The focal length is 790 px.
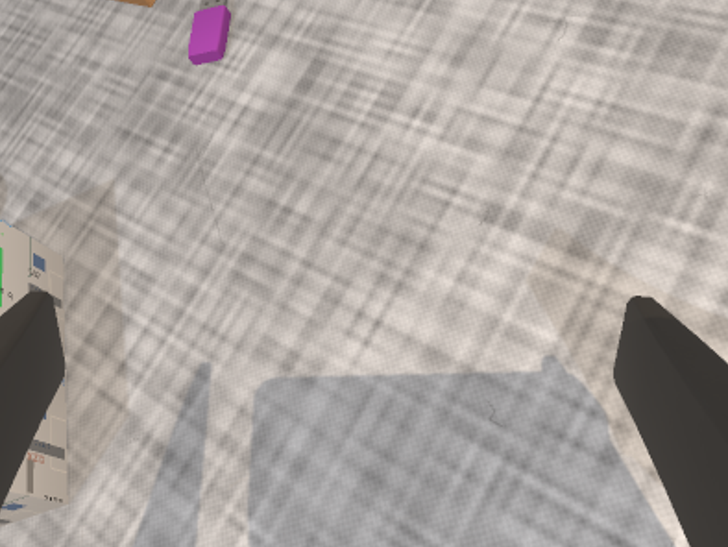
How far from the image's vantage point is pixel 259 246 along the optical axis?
1.041 ft

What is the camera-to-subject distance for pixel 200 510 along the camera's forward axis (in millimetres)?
281

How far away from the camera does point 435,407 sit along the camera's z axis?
266mm

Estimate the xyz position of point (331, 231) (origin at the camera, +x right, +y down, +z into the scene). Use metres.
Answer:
(-0.013, -0.016, 0.308)

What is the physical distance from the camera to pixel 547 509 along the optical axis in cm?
24.2

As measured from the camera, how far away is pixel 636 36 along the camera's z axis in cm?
29.4

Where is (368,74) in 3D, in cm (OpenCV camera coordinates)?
(0.2, -8.5, 33.2)

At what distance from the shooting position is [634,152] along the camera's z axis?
0.276 m

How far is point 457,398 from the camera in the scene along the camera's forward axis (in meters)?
0.265

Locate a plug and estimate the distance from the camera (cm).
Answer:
[209, 30], 36.7 cm

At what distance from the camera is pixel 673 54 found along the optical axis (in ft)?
0.937
